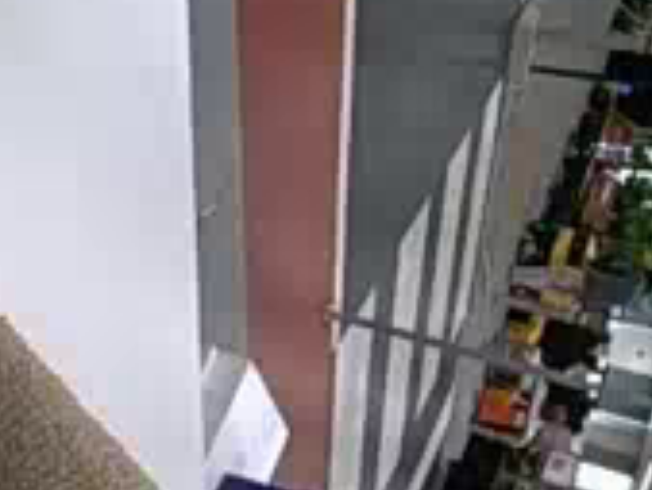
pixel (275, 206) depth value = 299cm
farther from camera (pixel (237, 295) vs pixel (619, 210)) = pixel (619, 210)
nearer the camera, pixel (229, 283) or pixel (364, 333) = pixel (229, 283)
